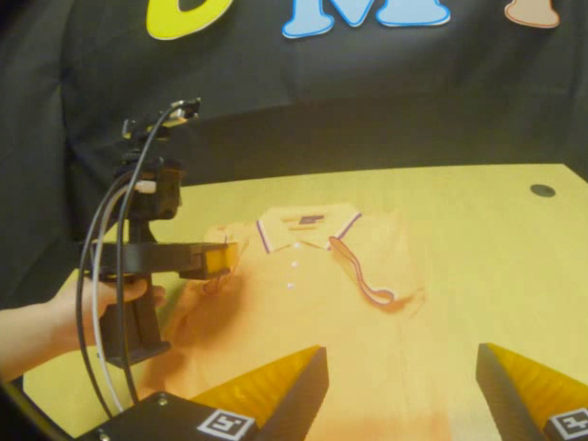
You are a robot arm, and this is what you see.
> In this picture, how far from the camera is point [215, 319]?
36.1 cm
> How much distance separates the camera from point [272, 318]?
34.6 cm
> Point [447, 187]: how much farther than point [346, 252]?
14.0 cm
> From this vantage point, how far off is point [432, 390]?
21.9 cm
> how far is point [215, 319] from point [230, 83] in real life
56.2 cm
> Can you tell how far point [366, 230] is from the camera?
43.4 cm
